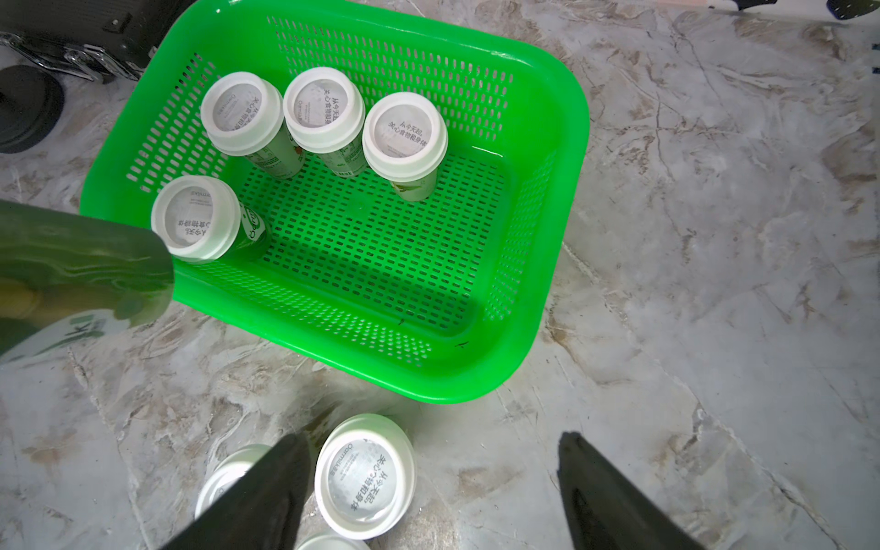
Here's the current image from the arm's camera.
Operator: Is 500mm more than the distance from the fingertips to the green basket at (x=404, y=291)?
[1] No
[2] Yes
Robot: [2]
